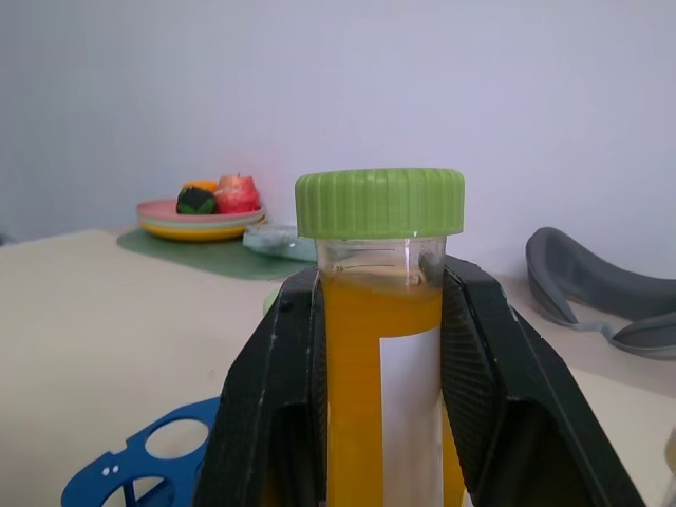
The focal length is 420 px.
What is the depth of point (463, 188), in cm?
8.0
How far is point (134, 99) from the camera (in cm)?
83.1
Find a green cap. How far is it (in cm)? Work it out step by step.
Position in the image: (364, 203)
Endpoints: (296, 205), (462, 201)
Size in the image = √((462 - 296)² + (205 - 201)²) = 166 px
Physical size ≈ 3.1 cm
Depth = focal length × physical size / size in the image = 420 × 3.1 / 166 = 7.8 cm
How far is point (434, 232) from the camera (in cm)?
7.4
